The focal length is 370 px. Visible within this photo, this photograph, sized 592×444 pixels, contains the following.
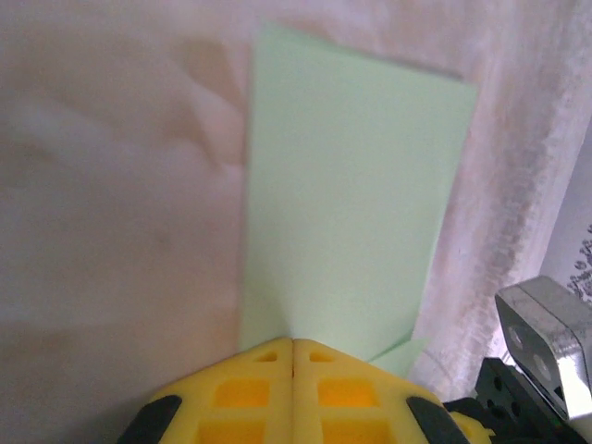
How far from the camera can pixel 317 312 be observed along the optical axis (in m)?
0.101

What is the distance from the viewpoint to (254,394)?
0.238ft

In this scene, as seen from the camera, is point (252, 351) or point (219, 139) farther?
point (252, 351)

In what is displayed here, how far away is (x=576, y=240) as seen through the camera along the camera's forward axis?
22.02 inches

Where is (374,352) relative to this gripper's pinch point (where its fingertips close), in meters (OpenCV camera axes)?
(0.032, 0.015, 0.047)

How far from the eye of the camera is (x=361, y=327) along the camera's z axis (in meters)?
0.125

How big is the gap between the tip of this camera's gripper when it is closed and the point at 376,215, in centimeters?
4.8

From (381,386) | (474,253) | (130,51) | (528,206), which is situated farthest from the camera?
(528,206)

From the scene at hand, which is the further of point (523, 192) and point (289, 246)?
point (523, 192)

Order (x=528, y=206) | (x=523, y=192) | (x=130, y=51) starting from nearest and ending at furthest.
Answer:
(x=130, y=51) → (x=523, y=192) → (x=528, y=206)

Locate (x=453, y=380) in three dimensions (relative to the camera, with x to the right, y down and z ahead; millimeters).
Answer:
(126, 120, 277)

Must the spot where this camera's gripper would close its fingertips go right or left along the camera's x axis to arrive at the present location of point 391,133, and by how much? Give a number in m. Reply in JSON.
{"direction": "right", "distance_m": 0.028}

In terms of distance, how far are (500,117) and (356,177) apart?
0.126 meters

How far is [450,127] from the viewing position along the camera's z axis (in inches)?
5.30

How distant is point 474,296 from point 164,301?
0.788 ft

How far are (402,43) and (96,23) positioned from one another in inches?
3.05

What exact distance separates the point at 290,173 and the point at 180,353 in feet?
0.137

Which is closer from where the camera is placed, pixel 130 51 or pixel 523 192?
pixel 130 51

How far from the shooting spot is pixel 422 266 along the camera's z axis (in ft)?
0.503

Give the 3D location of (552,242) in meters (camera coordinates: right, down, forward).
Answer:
(0.424, 0.029, 0.581)

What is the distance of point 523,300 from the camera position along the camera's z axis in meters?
0.148

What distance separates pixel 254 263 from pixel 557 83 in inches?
11.40

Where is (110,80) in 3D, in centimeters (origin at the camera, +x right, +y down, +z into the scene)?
(-2.3, -1.9, 4.7)

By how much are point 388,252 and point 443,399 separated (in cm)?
20.8

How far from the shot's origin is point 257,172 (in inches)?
2.77

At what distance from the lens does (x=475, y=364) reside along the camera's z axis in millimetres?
334

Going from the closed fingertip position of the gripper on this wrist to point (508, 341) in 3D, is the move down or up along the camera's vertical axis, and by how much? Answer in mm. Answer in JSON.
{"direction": "down", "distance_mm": 21}
